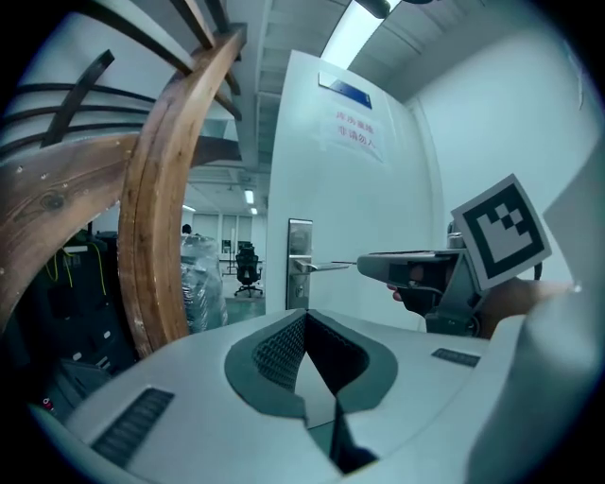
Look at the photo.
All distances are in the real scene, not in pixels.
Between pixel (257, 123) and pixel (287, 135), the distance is 134.1 centimetres.
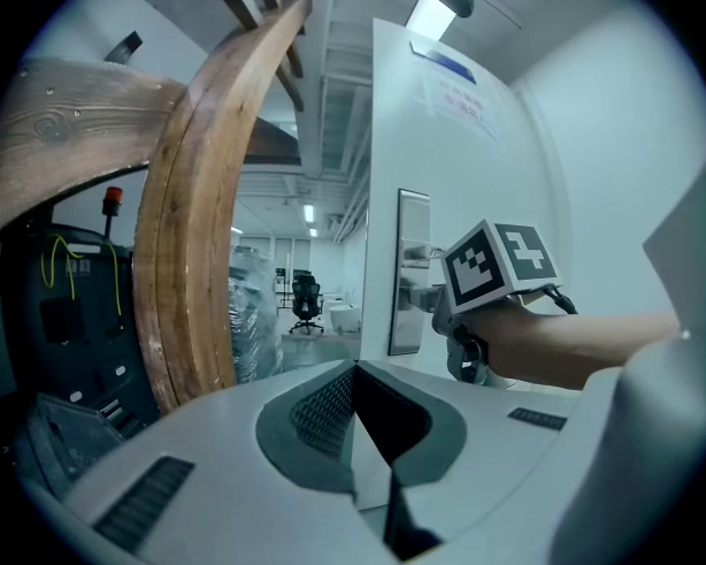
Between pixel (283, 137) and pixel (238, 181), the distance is 112.1 centimetres.
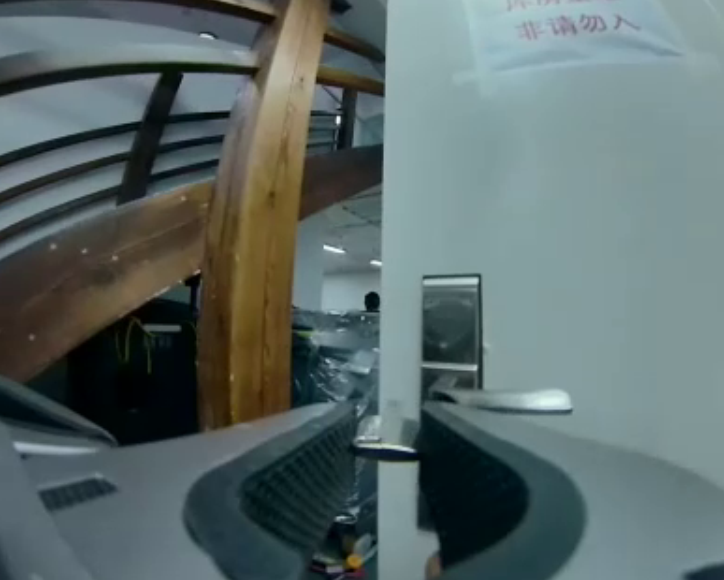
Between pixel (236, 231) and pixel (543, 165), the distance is 51.9 centimetres.
